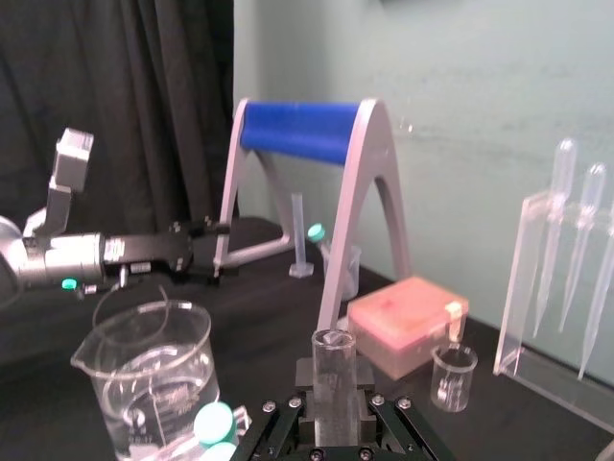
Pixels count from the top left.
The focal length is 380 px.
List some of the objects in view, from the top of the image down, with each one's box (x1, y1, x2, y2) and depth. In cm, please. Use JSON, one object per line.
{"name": "black curtain", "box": [0, 0, 232, 232], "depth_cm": 99.4}
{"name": "blue and white stand", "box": [214, 99, 410, 330], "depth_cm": 39.9}
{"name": "clear plastic pipette", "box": [533, 138, 577, 336], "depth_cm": 32.5}
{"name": "clear plastic pipette", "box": [559, 163, 606, 332], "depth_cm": 30.5}
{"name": "clear acrylic rack", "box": [494, 188, 614, 433], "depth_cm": 40.6}
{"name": "clear graduated cylinder", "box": [289, 193, 314, 279], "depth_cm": 63.7}
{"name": "pink plastic box", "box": [348, 277, 468, 379], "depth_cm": 39.7}
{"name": "small glass beaker", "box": [71, 301, 220, 461], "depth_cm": 31.5}
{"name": "small glass beaker", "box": [431, 343, 478, 412], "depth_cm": 36.9}
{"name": "tube with teal cap", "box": [194, 401, 238, 449], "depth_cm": 21.6}

